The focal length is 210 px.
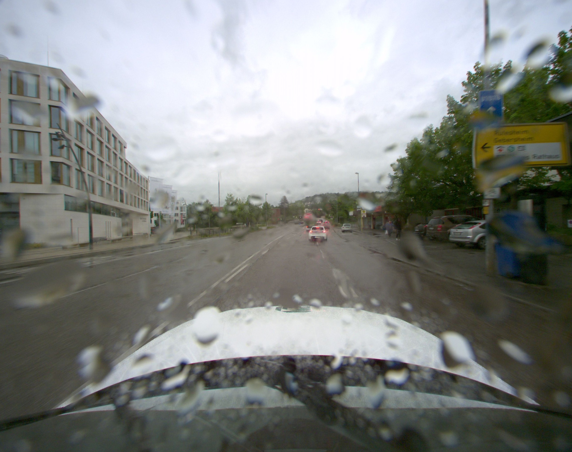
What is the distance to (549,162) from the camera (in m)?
5.78

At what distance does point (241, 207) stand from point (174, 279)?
33889 mm

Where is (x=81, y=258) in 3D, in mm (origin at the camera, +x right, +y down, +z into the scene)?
(-10894, 1717, 11162)

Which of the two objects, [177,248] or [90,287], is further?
[177,248]

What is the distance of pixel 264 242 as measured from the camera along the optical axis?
1876 cm

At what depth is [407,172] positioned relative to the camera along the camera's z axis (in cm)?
2061

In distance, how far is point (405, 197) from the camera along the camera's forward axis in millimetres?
26273

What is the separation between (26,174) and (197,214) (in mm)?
54057

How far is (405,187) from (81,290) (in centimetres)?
2366

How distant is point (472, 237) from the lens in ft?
36.1

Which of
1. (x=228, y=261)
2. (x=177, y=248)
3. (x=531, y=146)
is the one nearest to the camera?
(x=531, y=146)

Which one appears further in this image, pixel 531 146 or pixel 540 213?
pixel 540 213

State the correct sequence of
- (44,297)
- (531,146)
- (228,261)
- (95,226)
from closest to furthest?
(44,297)
(531,146)
(228,261)
(95,226)

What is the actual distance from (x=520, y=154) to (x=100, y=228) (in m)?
47.1

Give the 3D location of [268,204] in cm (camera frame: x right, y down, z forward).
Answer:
(-630, -586, 6320)

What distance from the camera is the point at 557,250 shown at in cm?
943

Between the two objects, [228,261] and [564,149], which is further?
[228,261]

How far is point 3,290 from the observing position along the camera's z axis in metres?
5.38

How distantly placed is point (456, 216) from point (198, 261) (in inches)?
377

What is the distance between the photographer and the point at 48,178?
24978mm

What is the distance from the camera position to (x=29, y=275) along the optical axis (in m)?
7.09

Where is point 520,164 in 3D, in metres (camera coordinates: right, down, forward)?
(6.32, -1.65, 5.88)

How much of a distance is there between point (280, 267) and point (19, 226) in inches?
1358
